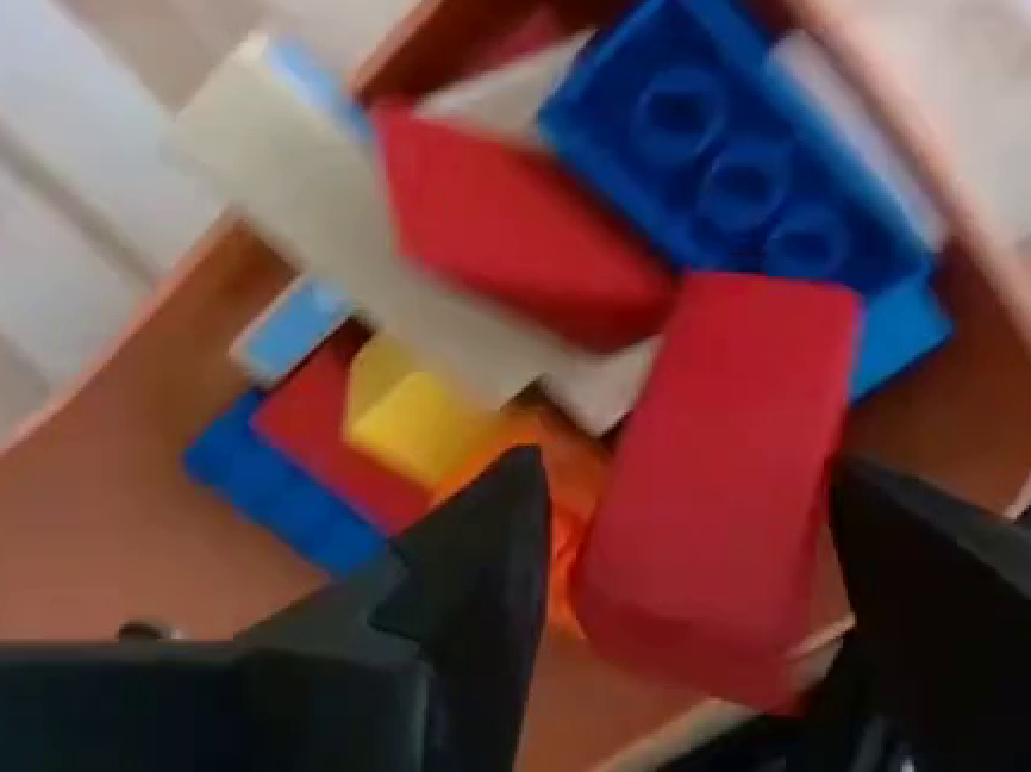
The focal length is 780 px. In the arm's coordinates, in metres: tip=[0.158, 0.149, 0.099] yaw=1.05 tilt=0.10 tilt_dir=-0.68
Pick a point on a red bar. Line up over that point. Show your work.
Red bar: at (715, 475)
Spot straight below the gripper: (701, 478)
Gap right in the picture: about 0.001 m
Gap up in the picture: about 0.002 m
Picture right, in the arm's axes = (cos(yaw), sin(yaw)) = (cos(1.05), sin(1.05)) = (0.498, 0.867)
Picture up, in the arm's axes = (-sin(yaw), cos(yaw)) = (-0.867, 0.498)
Move = gap right * picture right + gap up * picture up = 0.001 * (0.498, 0.867) + 0.002 * (-0.867, 0.498) = (-0.001, 0.002) m
Goal = tip + move = (0.158, 0.149) + (-0.001, 0.002) = (0.157, 0.151) m
Distance to move = sqrt((-0.001)^2 + 0.002^2) = 0.002 m
Lined up to begin with (within 0.02 m)? 0.002 < 0.02, so yes
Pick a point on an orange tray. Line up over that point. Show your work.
Orange tray: at (972, 332)
Spot straight below the gripper: (701, 478)
Gap right in the picture: about 0.056 m
Gap up in the picture: about 0.000 m
Picture right, in the arm's axes = (cos(yaw), sin(yaw)) = (cos(1.05), sin(1.05)) = (0.498, 0.867)
Picture up, in the arm's axes = (-sin(yaw), cos(yaw)) = (-0.867, 0.498)
Move = gap right * picture right + gap up * picture up = 0.056 * (0.498, 0.867) + 0.000 * (-0.867, 0.498) = (0.028, 0.049) m
Goal = tip + move = (0.158, 0.149) + (0.028, 0.049) = (0.186, 0.198) m
Distance to move = sqrt(0.028^2 + 0.049^2) = 0.056 m
Lined up to begin with (within 0.02 m)? 0.056 >= 0.02, so no
